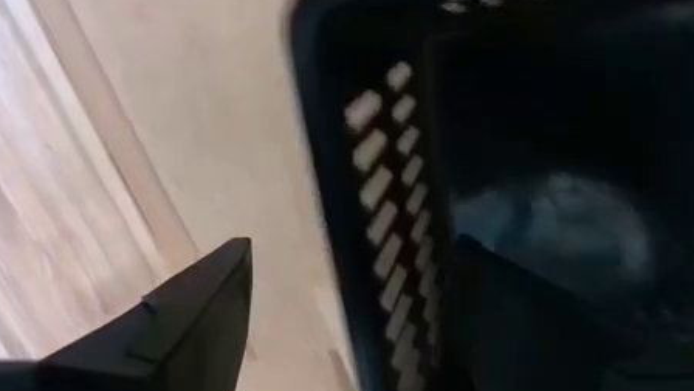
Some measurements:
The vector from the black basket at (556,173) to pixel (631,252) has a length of 32 mm.
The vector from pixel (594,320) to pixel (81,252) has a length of 156 mm.
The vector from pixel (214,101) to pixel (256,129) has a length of 14 mm.
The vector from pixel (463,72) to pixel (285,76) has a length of 47 mm.
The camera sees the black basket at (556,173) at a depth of 136 mm.
